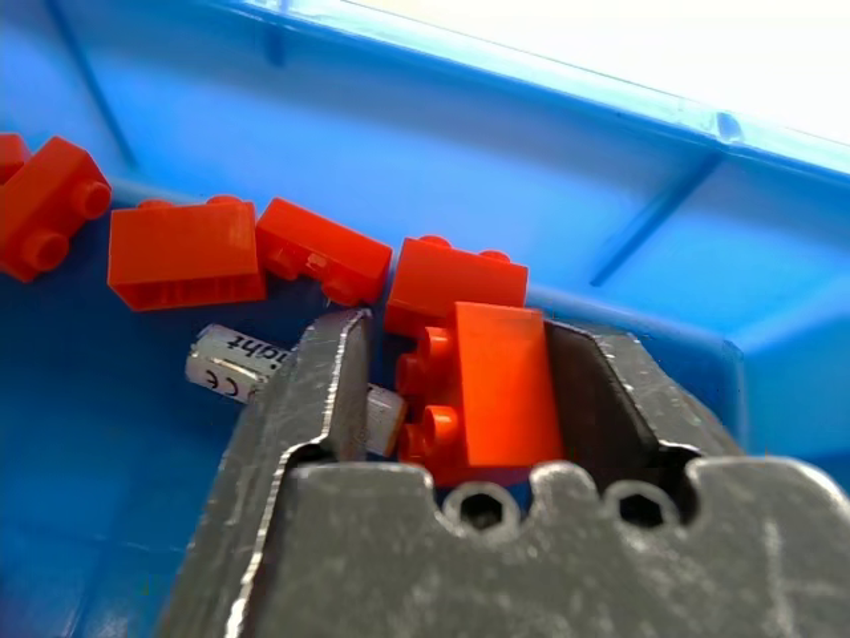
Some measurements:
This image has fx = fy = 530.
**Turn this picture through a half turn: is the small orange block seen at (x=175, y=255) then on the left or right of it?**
Right.

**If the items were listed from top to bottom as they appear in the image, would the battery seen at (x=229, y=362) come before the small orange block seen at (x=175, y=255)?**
No.

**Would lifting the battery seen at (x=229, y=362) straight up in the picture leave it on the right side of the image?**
No.

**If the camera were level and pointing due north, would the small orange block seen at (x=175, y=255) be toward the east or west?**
West.

